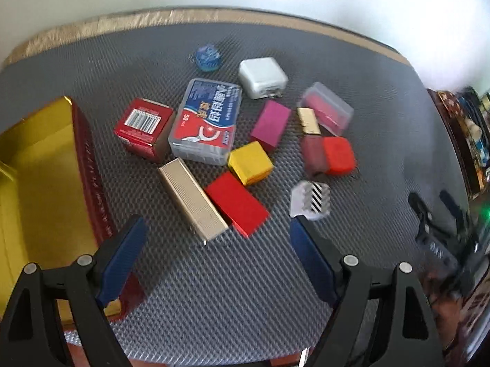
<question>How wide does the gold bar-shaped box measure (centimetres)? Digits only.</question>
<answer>2.4</answer>
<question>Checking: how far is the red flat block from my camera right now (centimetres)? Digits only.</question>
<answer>17.9</answer>
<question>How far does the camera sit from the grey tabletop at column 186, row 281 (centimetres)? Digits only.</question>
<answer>16.0</answer>
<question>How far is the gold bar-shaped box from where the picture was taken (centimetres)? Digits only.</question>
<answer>17.7</answer>
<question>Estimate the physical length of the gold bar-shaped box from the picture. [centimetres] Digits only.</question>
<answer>7.7</answer>
